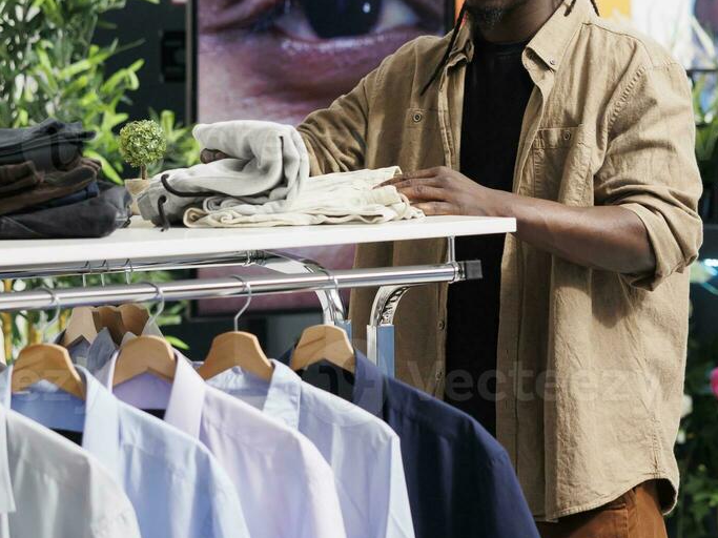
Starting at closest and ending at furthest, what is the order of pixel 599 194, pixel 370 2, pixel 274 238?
pixel 274 238 < pixel 599 194 < pixel 370 2

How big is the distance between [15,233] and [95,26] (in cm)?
298

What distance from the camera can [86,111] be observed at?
425 centimetres

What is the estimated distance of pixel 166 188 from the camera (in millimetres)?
1991

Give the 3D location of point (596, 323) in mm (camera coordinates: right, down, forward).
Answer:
(368, 84, 2312)

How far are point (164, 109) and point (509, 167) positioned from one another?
2.69 m

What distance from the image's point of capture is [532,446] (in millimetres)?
2351

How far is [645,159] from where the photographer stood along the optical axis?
7.50ft

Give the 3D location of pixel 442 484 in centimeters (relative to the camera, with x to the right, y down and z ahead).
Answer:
(11, 28, 195)

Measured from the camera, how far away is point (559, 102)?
2.37 metres

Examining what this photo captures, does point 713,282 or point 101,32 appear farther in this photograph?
point 101,32

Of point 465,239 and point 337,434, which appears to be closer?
point 337,434

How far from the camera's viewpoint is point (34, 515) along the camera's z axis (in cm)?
170

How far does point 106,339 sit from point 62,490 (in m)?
0.35

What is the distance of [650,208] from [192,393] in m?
0.79

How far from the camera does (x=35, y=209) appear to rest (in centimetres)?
181

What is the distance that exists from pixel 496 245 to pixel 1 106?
2215 millimetres

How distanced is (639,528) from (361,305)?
0.59 metres

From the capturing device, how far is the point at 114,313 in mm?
2079

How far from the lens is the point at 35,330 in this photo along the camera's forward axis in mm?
3710

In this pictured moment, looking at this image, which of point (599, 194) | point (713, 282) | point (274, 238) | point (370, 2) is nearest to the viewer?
point (274, 238)

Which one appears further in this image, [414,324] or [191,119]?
[191,119]

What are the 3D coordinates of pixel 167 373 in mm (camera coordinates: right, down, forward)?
(-239, 130, 1899)
